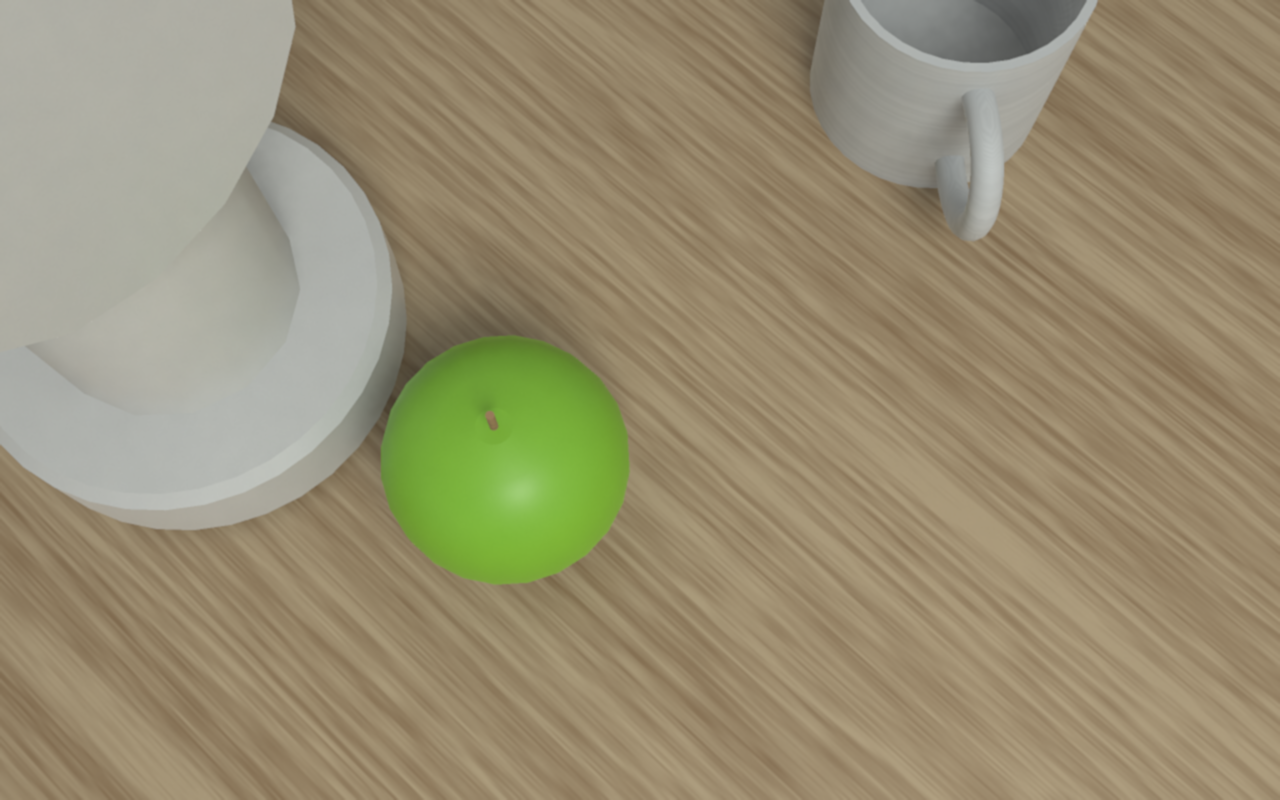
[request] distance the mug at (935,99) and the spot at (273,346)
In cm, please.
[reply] Estimated: 21.7 cm.
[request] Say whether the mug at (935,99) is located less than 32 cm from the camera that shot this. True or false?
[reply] False
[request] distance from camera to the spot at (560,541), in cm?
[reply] About 39.1 cm from the camera.
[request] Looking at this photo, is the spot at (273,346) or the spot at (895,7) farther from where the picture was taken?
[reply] The more distant is the spot at (895,7).
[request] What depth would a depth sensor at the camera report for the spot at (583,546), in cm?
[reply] It's roughly 40.0 cm from the lens.
